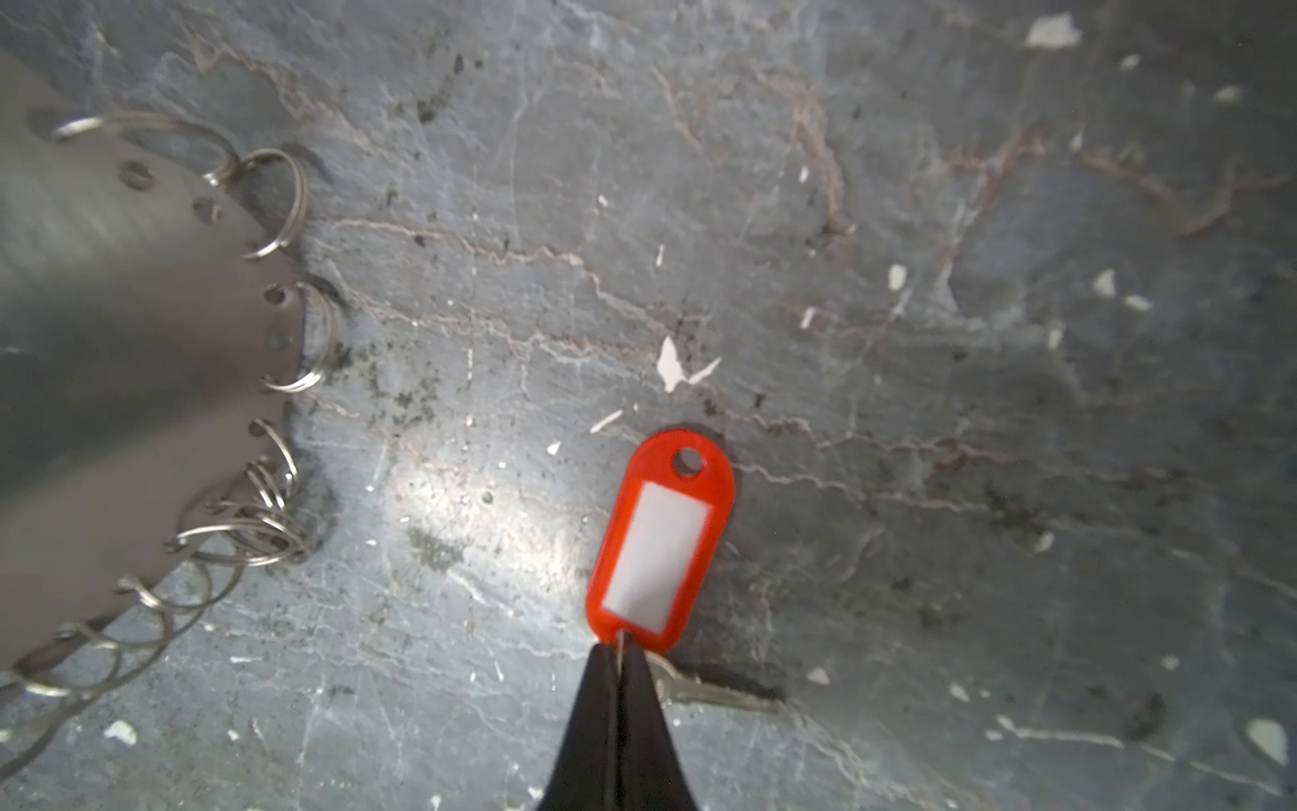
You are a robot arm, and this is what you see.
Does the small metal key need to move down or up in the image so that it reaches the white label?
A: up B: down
A
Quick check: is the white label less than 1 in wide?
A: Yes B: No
A
